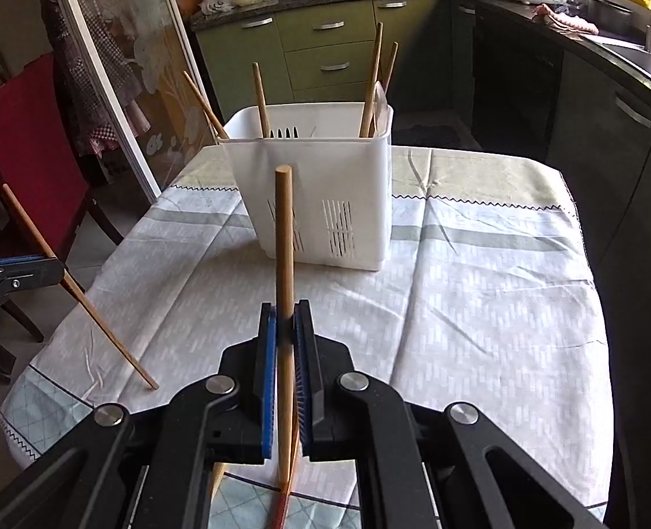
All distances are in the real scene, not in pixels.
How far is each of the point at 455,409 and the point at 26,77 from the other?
3.872 ft

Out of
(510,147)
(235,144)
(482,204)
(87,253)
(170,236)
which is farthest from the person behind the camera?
(87,253)

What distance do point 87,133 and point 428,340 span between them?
1.364m

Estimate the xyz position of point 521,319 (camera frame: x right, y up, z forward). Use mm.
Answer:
(187, -55, 298)

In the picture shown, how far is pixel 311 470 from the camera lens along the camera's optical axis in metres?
0.242

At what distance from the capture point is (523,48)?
88.6cm

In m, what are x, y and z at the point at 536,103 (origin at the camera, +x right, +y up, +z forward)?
(0.730, 0.505, 0.944)

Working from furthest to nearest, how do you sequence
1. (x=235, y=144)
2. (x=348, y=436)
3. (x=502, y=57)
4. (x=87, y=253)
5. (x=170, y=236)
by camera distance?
1. (x=87, y=253)
2. (x=502, y=57)
3. (x=170, y=236)
4. (x=235, y=144)
5. (x=348, y=436)

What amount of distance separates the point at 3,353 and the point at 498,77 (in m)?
2.357

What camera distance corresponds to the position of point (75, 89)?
0.875 m

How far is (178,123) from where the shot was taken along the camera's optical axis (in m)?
1.219

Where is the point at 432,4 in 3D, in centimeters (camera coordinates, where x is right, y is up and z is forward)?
(55.8, 119.4, 128.7)

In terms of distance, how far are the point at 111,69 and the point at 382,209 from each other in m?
0.958

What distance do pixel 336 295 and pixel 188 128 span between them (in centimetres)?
128.1

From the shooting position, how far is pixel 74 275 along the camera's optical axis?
1398mm

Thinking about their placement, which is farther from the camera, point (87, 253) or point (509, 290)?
point (87, 253)

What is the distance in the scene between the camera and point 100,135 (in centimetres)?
110.0

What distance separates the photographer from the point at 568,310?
0.291 meters

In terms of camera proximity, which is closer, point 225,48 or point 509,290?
point 509,290

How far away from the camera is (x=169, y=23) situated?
1.138 meters

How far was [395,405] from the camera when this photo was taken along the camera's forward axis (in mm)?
72

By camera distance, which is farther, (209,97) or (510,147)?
(209,97)

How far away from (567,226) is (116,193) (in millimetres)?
2153
